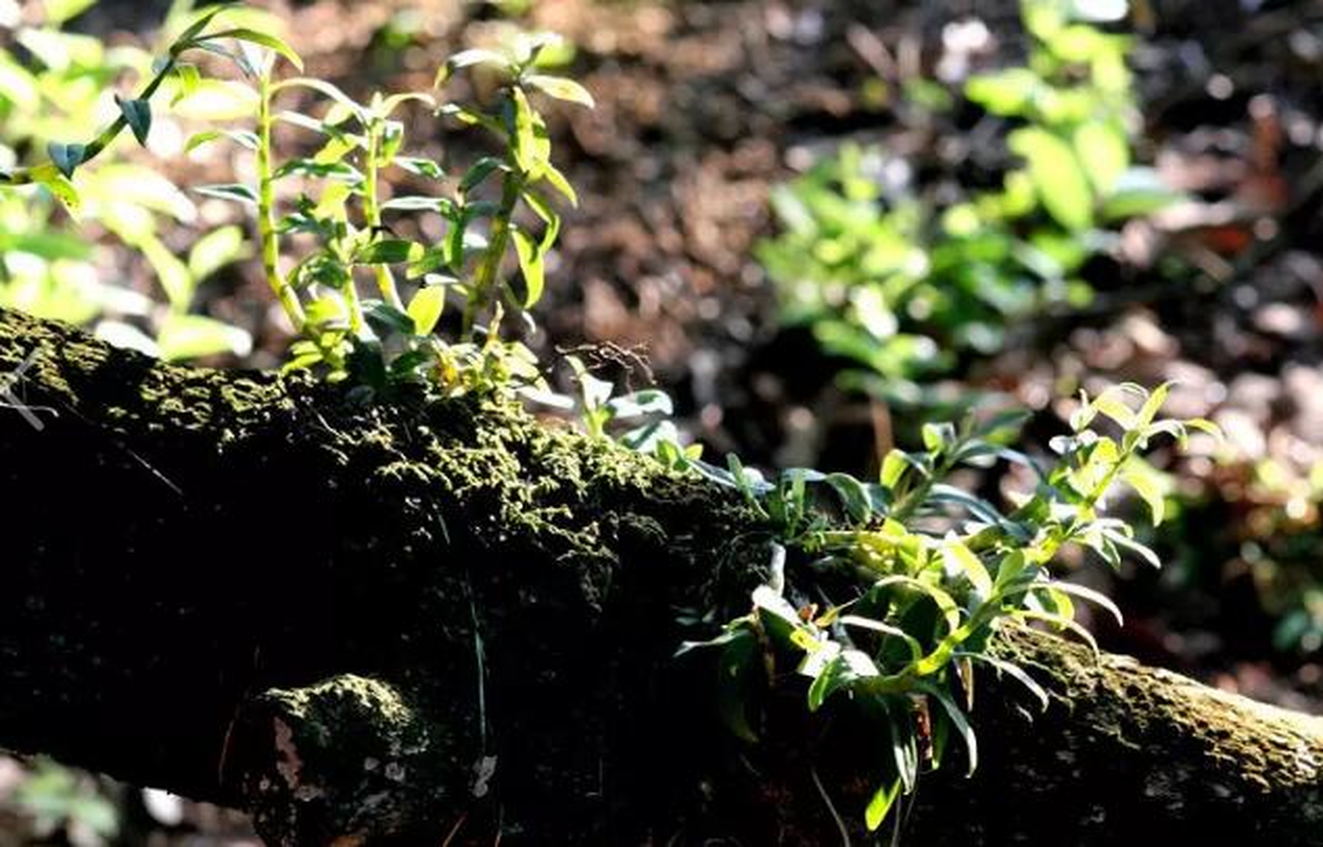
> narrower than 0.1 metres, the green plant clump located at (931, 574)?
No
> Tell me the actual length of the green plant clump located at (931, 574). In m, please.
0.27
